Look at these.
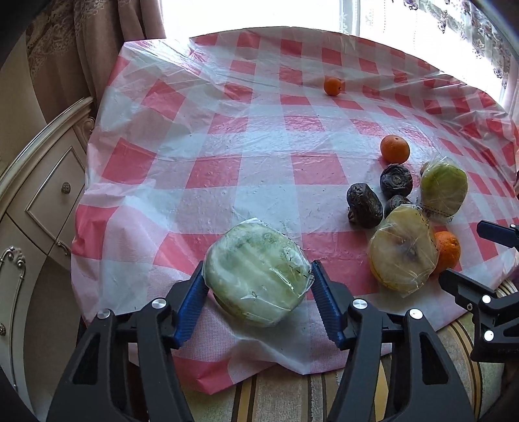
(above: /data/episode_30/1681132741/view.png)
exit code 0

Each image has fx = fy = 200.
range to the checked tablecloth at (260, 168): 21.2 cm
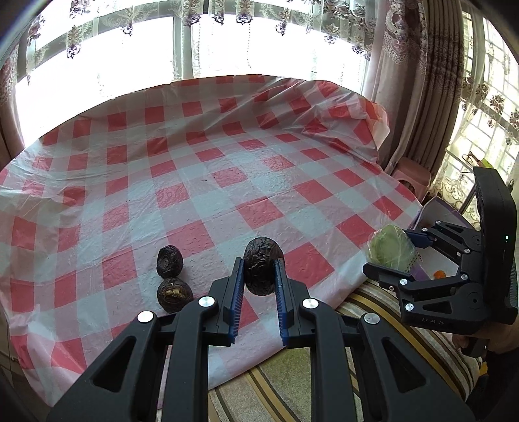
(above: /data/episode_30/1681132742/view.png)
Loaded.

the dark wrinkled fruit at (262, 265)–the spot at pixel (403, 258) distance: 15.5 cm
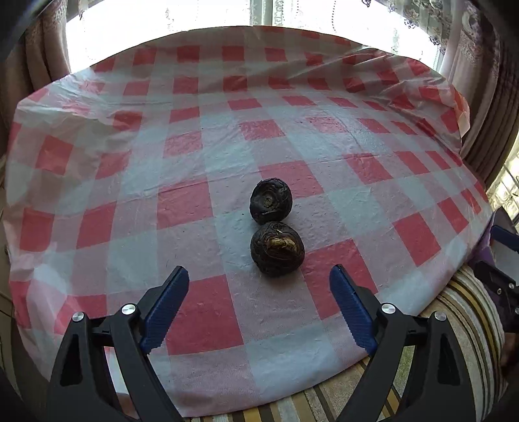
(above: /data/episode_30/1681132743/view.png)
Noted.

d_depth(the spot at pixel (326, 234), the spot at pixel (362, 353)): 6.4 cm
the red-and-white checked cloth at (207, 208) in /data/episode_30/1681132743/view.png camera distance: 18.4 cm
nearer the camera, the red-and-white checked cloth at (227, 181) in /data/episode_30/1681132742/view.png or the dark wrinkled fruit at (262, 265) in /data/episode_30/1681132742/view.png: the dark wrinkled fruit
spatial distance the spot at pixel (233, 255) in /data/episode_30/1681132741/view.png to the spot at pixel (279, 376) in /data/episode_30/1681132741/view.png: 8.4 cm
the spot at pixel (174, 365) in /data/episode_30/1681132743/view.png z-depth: 10.1 cm
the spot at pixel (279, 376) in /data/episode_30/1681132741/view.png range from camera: 9.5 cm
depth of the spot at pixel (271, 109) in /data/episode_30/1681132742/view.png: 56.6 cm
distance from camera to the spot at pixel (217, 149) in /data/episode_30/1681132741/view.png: 24.1 cm
